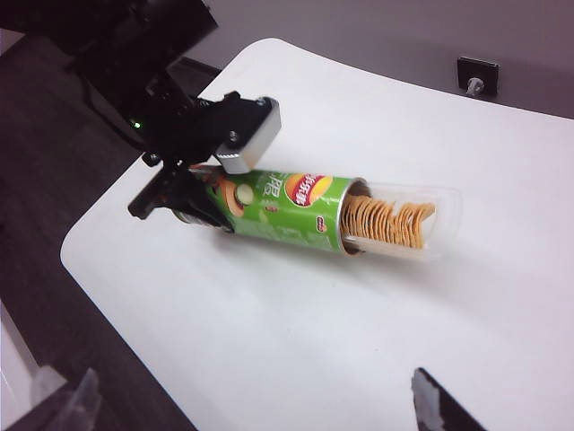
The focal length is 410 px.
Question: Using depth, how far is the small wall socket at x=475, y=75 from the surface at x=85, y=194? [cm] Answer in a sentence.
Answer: Between the small wall socket at x=475, y=75 and the surface at x=85, y=194, the distance is 156.4 cm.

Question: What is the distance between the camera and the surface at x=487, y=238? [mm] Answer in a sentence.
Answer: The distance between the lens and the surface at x=487, y=238 is 372 mm.

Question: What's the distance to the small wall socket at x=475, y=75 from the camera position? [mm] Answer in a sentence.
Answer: The camera sees the small wall socket at x=475, y=75 at a depth of 896 mm.

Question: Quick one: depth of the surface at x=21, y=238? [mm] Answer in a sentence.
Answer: The surface at x=21, y=238 has a depth from the camera of 1755 mm.

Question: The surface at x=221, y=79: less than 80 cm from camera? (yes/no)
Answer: Yes.

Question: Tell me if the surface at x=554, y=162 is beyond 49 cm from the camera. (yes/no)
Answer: No.

